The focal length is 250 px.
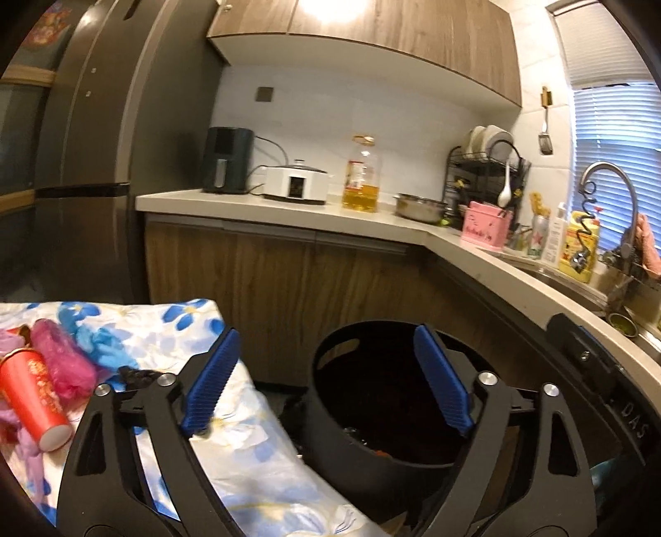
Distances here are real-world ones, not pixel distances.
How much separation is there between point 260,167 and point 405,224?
2.152 ft

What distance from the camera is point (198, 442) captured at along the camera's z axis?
17.1 cm

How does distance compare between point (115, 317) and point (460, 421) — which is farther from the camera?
point (115, 317)

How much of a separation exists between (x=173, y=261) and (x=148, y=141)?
43.8 cm

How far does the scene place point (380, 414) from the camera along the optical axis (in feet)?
1.089

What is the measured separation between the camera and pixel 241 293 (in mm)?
787

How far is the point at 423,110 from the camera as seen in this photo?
112.3 cm

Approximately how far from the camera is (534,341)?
29.2 cm

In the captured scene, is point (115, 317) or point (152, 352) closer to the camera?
point (152, 352)

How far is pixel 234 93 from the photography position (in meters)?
1.046

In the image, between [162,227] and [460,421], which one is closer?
[460,421]

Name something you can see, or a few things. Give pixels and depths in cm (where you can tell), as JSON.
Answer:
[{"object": "oil bottle", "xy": [360, 178], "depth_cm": 100.9}, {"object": "black trash bin", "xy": [331, 397], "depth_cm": 30.7}, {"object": "counter", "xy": [289, 207], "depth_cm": 75.4}, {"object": "flowered cloth", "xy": [248, 455], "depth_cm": 17.3}, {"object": "red paper cup", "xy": [35, 397]}, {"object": "pink crumpled bag", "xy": [62, 364]}]

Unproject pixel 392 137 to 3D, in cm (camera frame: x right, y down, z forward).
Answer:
(33.6, -65.2, 116.8)

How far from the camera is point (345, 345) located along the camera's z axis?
32.2 cm

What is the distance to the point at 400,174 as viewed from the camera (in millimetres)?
1227

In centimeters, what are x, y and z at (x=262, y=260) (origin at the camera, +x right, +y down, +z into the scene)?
(-20.1, -0.7, 75.8)

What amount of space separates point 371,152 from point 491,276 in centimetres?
78.2

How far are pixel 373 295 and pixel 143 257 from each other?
0.836 meters
